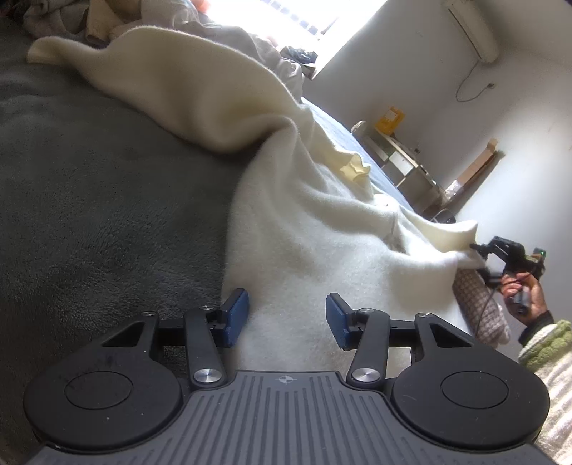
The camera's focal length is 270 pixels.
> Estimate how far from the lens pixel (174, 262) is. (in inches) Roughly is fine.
5 in
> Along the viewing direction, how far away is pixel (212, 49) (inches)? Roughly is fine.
9 in
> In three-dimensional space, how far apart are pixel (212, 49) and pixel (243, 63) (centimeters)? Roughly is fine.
4 cm
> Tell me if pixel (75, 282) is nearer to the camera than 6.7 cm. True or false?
false
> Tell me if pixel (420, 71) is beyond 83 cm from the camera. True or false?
true
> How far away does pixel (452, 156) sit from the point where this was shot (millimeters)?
1915 mm
